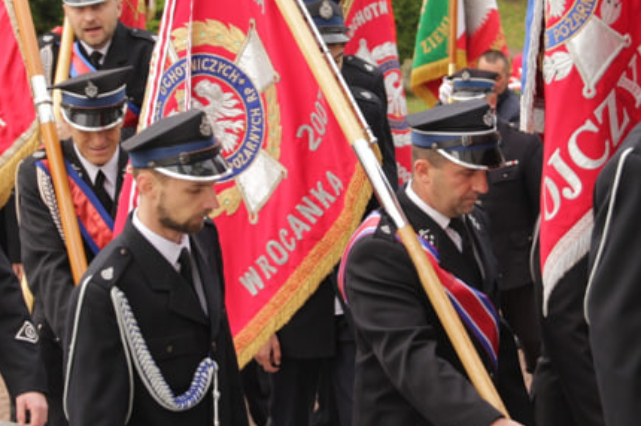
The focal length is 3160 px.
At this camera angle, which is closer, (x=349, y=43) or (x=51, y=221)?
(x=51, y=221)

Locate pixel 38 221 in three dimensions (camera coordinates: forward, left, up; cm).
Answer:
(1286, 115, -3)

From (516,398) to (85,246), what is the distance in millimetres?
3181

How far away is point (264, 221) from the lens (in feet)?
42.0

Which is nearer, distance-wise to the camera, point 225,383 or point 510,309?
point 225,383

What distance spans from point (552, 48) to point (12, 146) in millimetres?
5158

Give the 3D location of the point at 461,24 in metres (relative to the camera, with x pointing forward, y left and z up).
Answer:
(20.83, -0.93, 1.25)

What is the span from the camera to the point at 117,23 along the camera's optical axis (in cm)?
1553

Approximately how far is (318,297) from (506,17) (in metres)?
30.3

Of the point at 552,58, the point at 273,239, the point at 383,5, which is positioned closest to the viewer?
the point at 552,58

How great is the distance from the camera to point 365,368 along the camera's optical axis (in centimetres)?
991

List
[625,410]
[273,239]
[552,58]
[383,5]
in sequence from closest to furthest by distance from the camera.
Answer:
[625,410], [552,58], [273,239], [383,5]

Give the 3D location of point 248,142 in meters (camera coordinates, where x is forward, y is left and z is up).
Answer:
(12.91, 0.30, 0.29)

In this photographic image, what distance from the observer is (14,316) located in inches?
473

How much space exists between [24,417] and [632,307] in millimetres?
3413

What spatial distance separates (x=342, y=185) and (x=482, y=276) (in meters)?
2.73

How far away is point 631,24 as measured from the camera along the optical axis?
35.2ft

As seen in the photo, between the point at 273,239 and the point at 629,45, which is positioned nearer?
the point at 629,45

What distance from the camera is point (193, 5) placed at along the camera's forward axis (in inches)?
503

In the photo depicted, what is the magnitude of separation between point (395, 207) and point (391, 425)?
68 cm

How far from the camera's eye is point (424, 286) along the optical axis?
32.1ft

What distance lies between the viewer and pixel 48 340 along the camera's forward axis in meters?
13.2

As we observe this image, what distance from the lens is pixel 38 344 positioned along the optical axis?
1224cm
